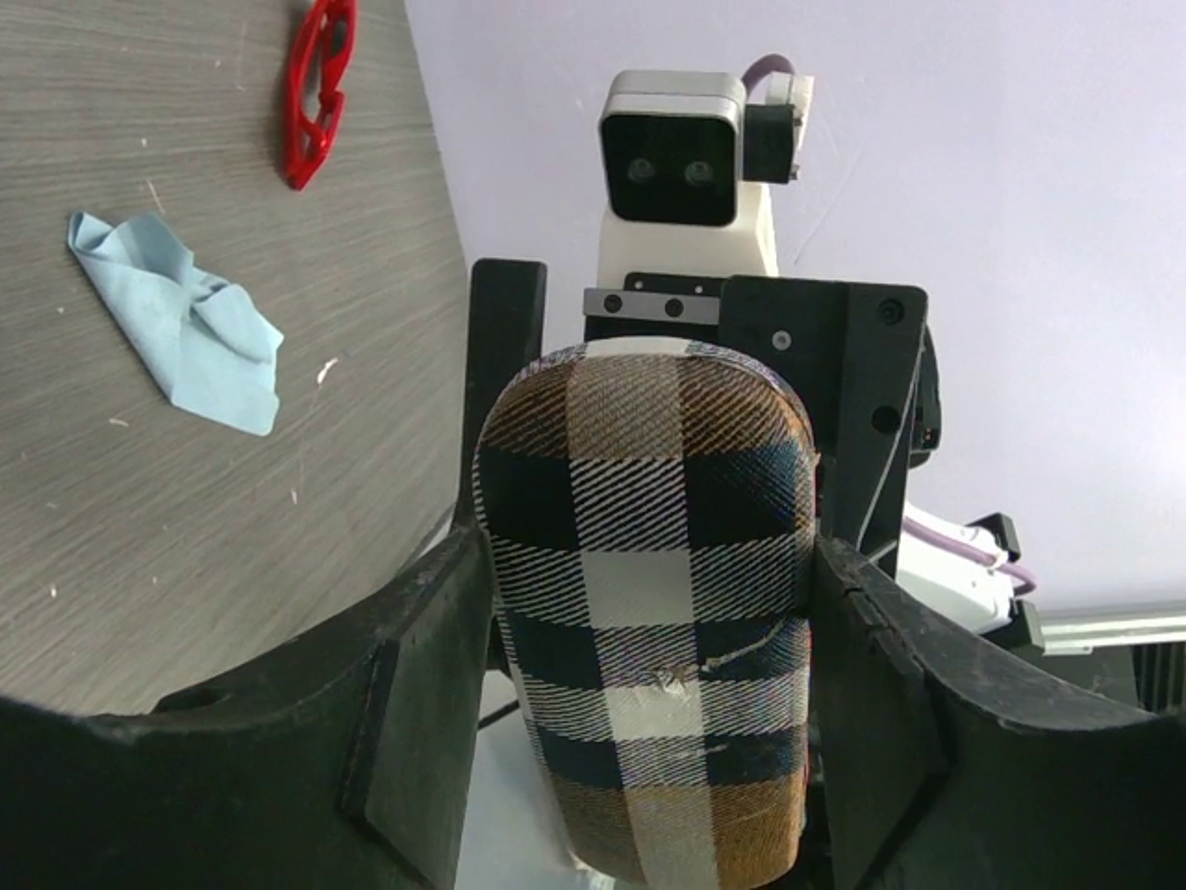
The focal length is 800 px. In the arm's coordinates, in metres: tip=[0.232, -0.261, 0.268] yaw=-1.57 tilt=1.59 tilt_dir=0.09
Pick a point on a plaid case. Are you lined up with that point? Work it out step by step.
Plaid case: at (643, 462)
Where the gripper would land if lowered vertically: left of the picture
Error right in the picture ≈ -0.025 m, ignoring height (the point only appears right of the landing spot because of the viewpoint)
Error up in the picture ≈ -0.004 m
Picture right, in the arm's axes = (cos(yaw), sin(yaw)) = (cos(-1.57), sin(-1.57)) = (0.001, -1.000)
Picture up, in the arm's axes = (-sin(yaw), cos(yaw)) = (1.000, 0.001)
Move = error right · picture right + error up · picture up = -0.025 · (0.001, -1.000) + (-0.004) · (1.000, 0.001) = (-0.004, 0.025) m
New position = tip + move = (0.232, -0.261) + (-0.004, 0.025) = (0.228, -0.236) m
Distance to move = √((-0.004)² + 0.025²) = 0.025 m
Lined up (within 0.02 m)? 0.025 ≥ 0.02, so no
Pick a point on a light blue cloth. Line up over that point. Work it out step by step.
Light blue cloth: at (197, 329)
Where the gripper would land if lowered vertically: left of the picture
Error right in the picture ≈ 0.062 m
Error up in the picture ≈ 0.222 m
Picture right, in the arm's axes = (cos(yaw), sin(yaw)) = (cos(-1.57), sin(-1.57)) = (0.001, -1.000)
Picture up, in the arm's axes = (-sin(yaw), cos(yaw)) = (1.000, 0.001)
Move = error right · picture right + error up · picture up = 0.062 · (0.001, -1.000) + 0.222 · (1.000, 0.001) = (0.222, -0.062) m
New position = tip + move = (0.232, -0.261) + (0.222, -0.062) = (0.454, -0.323) m
Distance to move = √(0.222² + (-0.062)²) = 0.230 m
Lined up before the move (within 0.02 m)? 0.230 ≥ 0.02, so no
